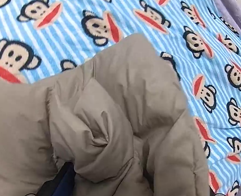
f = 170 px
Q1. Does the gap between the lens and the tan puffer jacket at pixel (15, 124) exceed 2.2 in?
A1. Yep

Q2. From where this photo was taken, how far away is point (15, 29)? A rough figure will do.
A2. Approximately 9 in.

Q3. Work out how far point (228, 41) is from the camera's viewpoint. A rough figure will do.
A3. Close to 15 in.

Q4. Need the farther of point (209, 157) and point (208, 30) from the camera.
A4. That would be point (208, 30).

